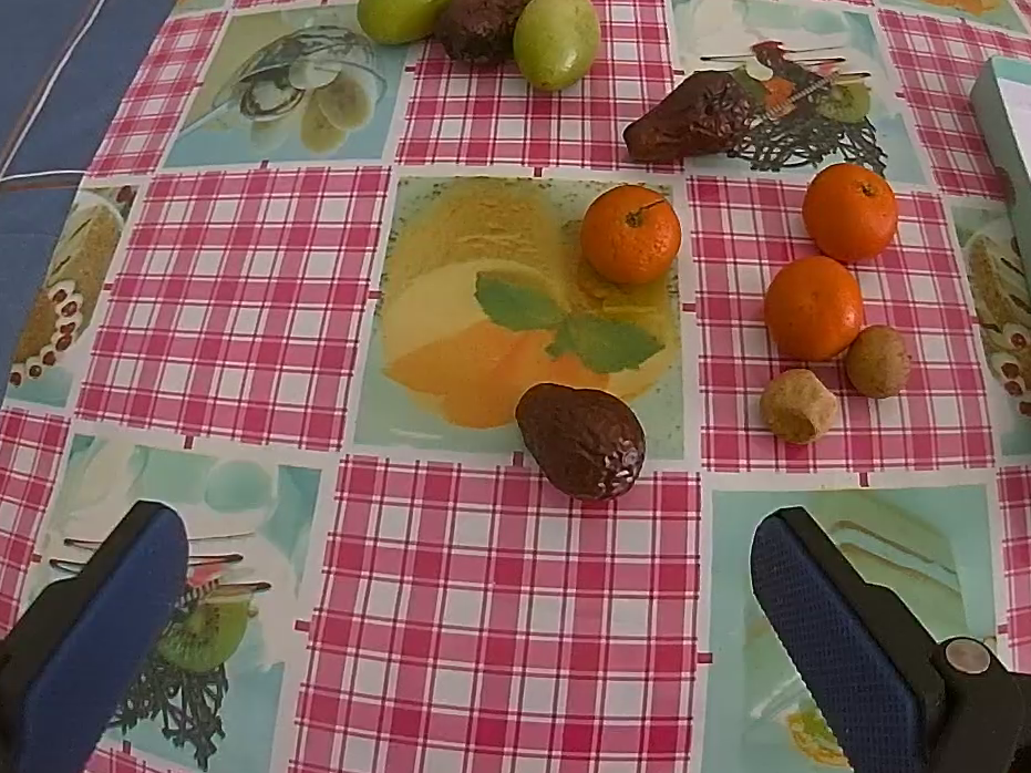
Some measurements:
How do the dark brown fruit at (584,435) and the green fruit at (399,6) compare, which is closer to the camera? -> dark brown fruit
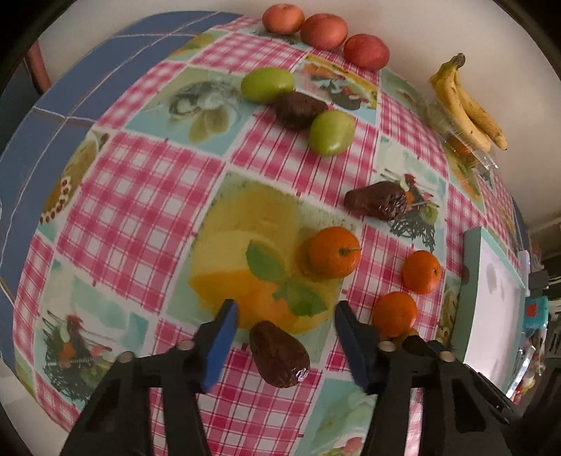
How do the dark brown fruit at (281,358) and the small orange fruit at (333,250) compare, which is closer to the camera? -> dark brown fruit
